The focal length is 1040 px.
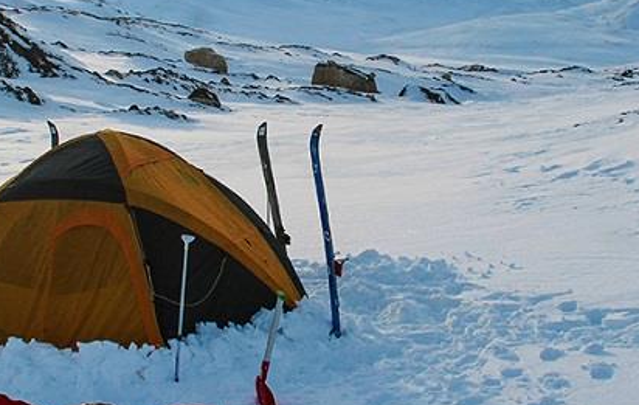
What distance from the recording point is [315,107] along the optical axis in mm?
45265

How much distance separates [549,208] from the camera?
14282 millimetres

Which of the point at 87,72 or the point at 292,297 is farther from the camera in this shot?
the point at 87,72

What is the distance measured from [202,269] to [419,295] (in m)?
2.37

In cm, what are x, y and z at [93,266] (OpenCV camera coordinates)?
(-178, 50, 825)

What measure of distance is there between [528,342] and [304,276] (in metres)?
2.66

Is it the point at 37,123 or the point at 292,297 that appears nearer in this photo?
the point at 292,297

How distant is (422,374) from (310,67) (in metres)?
65.1

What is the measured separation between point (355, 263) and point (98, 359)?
11.6 feet

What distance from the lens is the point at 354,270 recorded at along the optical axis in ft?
34.6

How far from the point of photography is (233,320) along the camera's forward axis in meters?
8.64

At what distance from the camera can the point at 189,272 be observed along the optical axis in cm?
840

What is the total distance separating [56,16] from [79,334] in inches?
2880

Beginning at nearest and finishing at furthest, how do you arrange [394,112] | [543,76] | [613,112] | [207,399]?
1. [207,399]
2. [613,112]
3. [394,112]
4. [543,76]

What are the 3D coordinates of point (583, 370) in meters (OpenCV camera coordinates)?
(1.98, 1.25, 7.84)

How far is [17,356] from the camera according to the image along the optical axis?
26.2ft

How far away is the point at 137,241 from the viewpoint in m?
8.14

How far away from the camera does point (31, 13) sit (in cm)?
7718

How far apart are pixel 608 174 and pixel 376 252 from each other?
6664 millimetres

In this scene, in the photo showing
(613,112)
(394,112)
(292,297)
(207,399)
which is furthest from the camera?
(394,112)

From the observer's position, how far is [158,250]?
326 inches

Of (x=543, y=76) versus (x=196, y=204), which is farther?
(x=543, y=76)

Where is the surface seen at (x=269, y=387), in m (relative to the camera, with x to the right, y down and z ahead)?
(-0.37, 1.36, 7.82)
